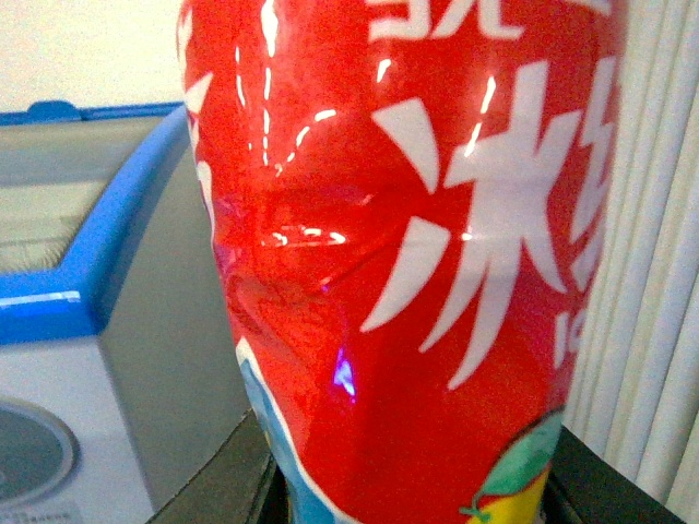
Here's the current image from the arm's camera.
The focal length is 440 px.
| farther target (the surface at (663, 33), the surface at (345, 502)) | surface at (663, 33) |
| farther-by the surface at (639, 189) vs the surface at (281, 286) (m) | 0.36 |
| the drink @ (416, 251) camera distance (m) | 0.06 |
